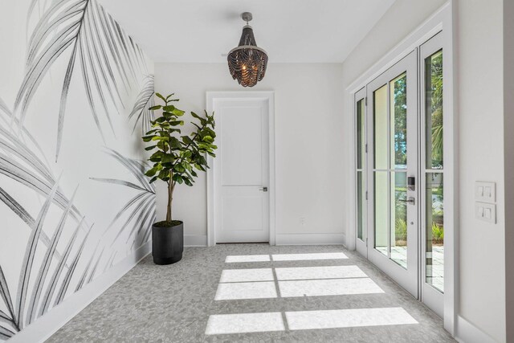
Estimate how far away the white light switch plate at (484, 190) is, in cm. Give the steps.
Edge pixels: (485, 181), (485, 202)
True span: about 12.0 cm
Span in pixels = 202 - 181 = 21 px
Focal length: about 230 px
Depth = focal length * true span / span in pixels = 230 * 12.0 / 21 = 131.4 cm
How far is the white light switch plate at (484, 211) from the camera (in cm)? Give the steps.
Edge pixels: (486, 202), (486, 221)
True span: about 11.0 cm
Span in pixels = 221 - 202 = 19 px
Depth = focal length * true span / span in pixels = 230 * 11.0 / 19 = 133.2 cm
